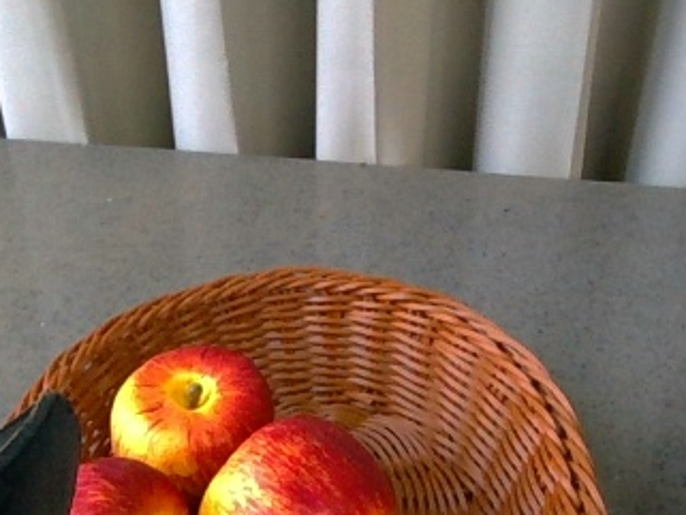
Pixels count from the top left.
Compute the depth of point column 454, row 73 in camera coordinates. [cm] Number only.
67.1
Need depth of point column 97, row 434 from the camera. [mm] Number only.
384
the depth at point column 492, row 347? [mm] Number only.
390
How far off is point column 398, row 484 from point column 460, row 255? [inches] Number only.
9.2
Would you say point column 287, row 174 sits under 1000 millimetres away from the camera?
yes
